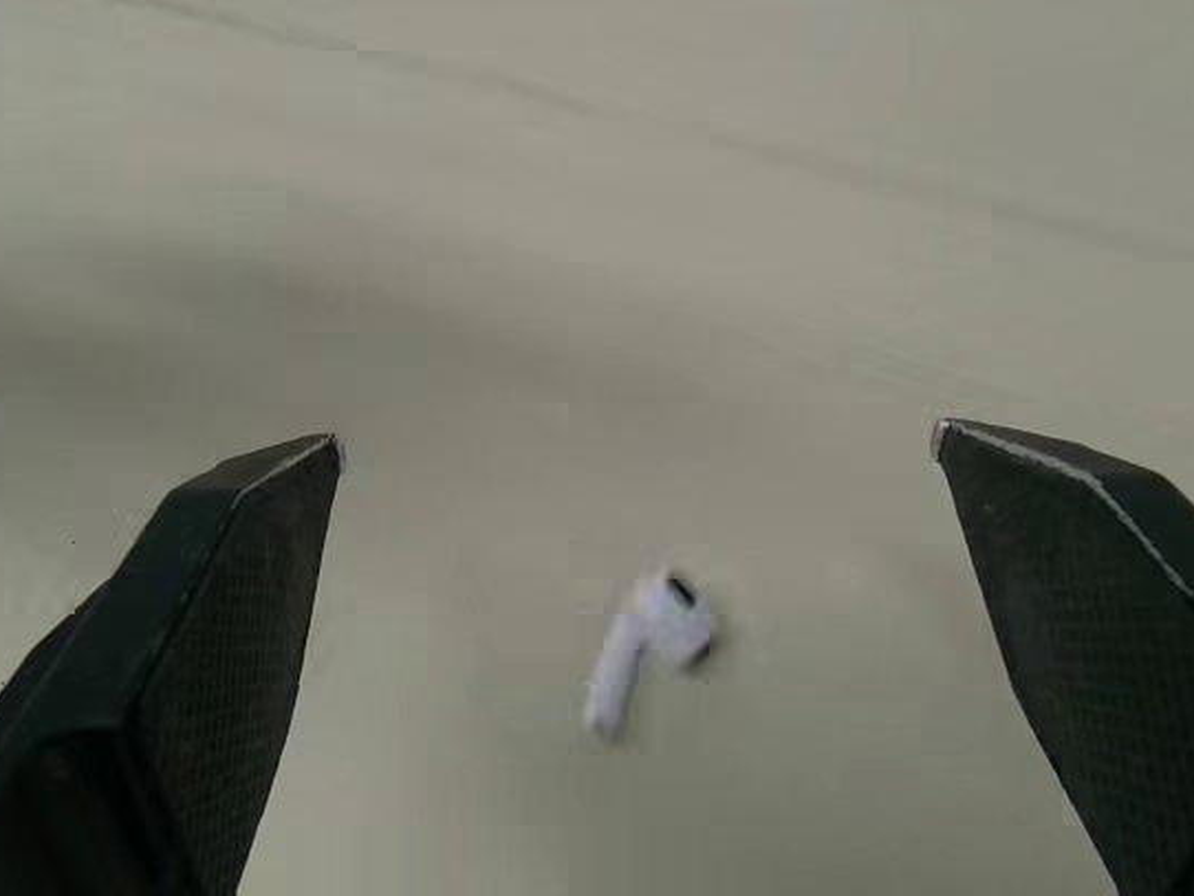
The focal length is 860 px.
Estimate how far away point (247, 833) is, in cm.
7.2
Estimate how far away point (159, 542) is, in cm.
6.9
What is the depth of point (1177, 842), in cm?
6.3
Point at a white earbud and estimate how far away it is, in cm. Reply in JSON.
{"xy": [664, 619], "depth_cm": 16.2}
